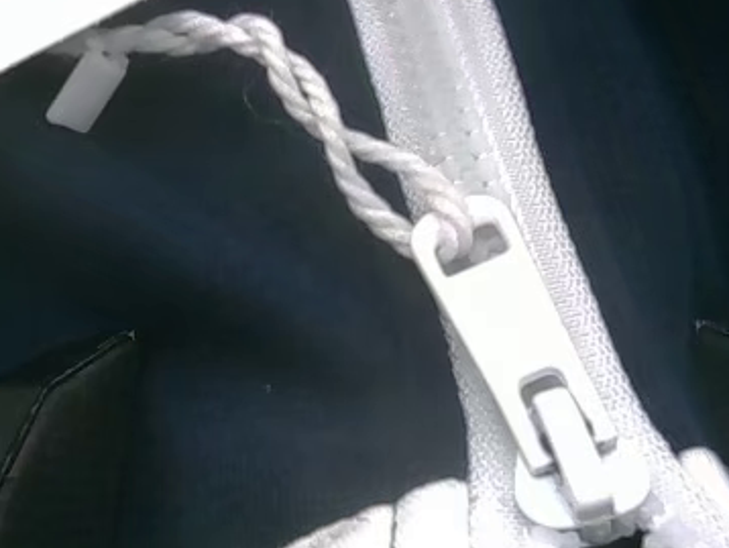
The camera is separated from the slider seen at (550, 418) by 0.077m.
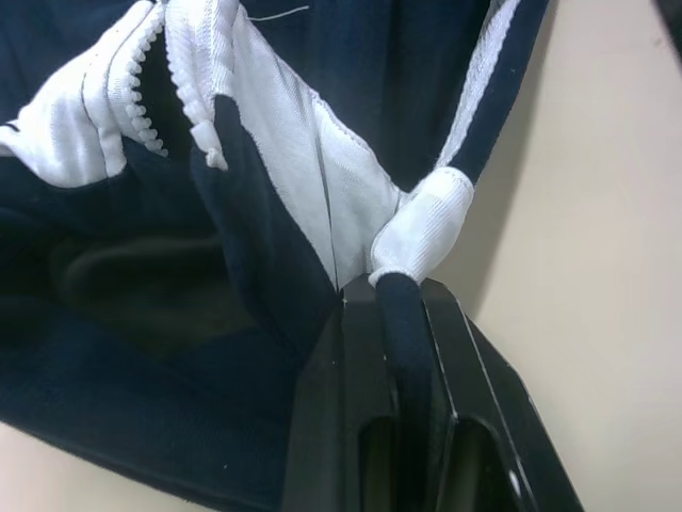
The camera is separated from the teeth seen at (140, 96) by 0.112m.
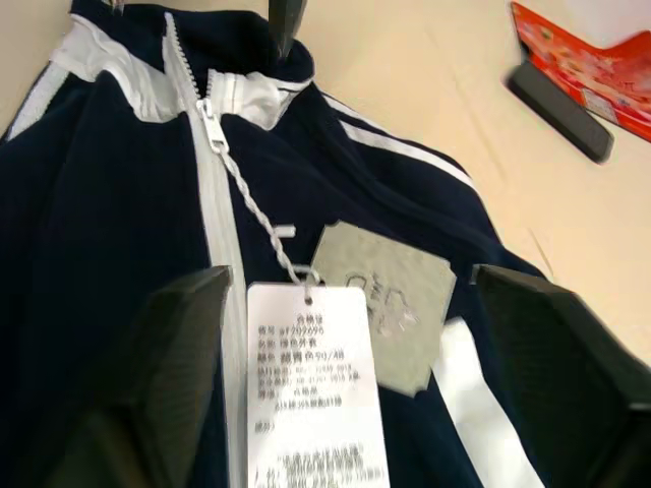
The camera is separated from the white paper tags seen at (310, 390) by 0.138m.
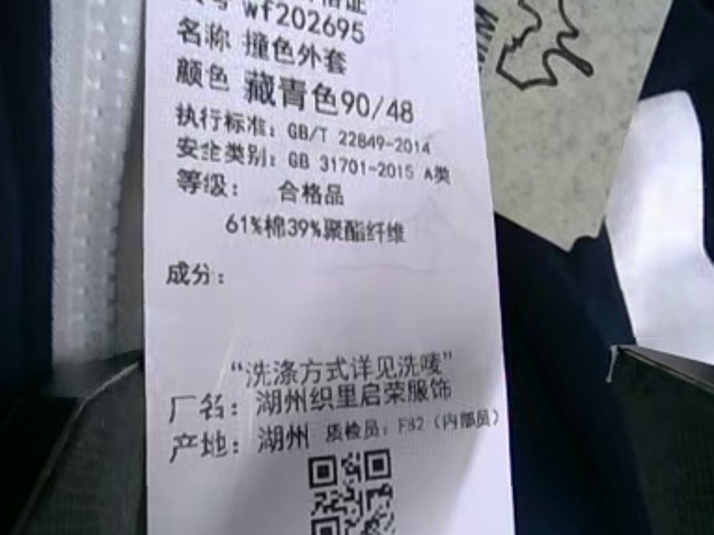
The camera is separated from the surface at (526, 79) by 0.133m.
